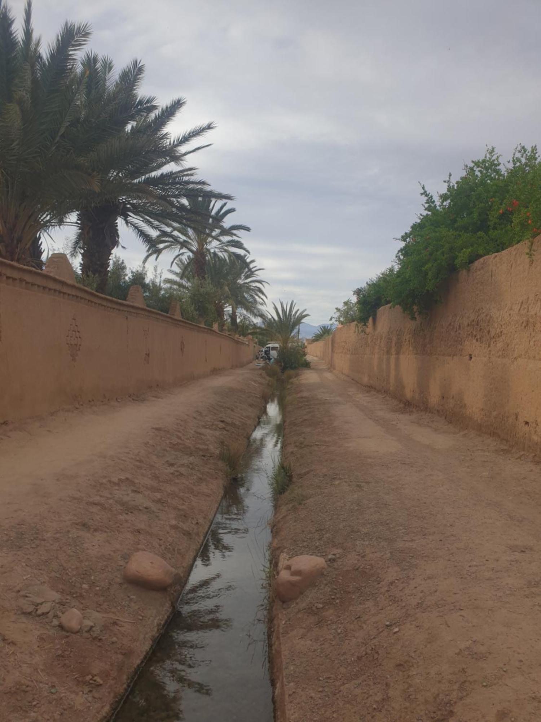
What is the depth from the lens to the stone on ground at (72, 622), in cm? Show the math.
Edges: (72, 608), (72, 633)
Real size across the view ≈ 15.2 cm
Size in pixels = 633 − 608 = 25 px
Focal length ≈ 580 px
Distance from the camera = focal length × real size / size in pixels = 580 × 15.2 / 25 = 352.6 cm
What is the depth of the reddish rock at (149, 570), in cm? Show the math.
Edges: (126, 564), (175, 579)
Real size across the view ≈ 39.5 cm
Size in pixels = √((175 − 126)² + (579 − 564)²) = 51 px
Distance from the camera = focal length × real size / size in pixels = 580 × 39.5 / 51 = 449.2 cm
